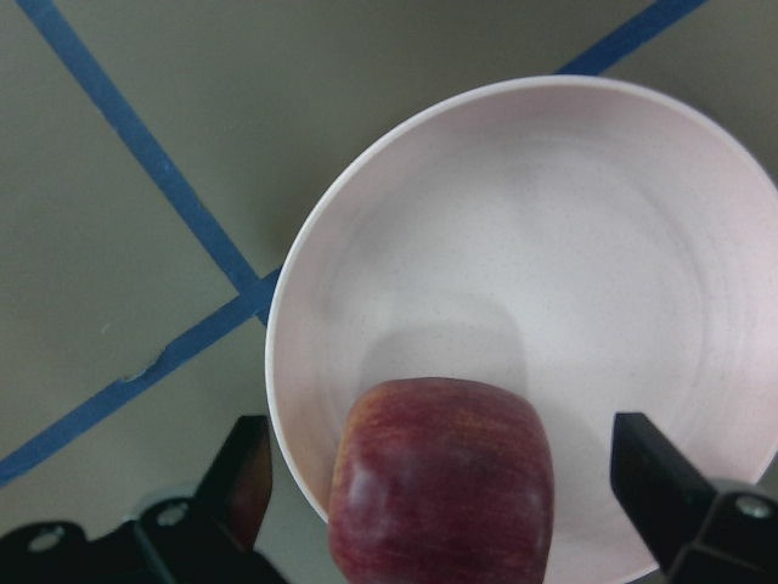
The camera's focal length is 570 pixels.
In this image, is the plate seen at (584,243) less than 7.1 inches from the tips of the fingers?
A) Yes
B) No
A
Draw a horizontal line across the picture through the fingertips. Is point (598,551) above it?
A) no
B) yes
A
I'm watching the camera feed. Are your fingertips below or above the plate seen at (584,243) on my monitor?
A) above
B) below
B
